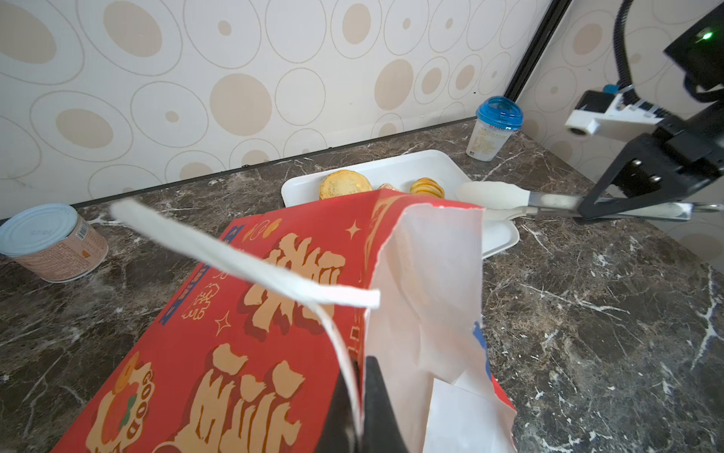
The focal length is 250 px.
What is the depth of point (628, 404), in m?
0.321
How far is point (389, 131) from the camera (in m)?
0.669
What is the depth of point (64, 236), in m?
0.305
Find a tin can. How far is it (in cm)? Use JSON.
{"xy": [61, 233], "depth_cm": 30.7}
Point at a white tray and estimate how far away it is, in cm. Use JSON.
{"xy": [398, 170], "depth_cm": 54.4}
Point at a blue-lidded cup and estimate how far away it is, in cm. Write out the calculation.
Location: (499, 114)
Endpoints: (476, 115), (505, 141)
Size in pixels = sqrt((505 - 476)**2 + (141 - 115)**2) = 39 px
True size ~ 8.4 cm
Depth = focal length * true size / size in pixels = 250 * 8.4 / 39 = 53.8 cm
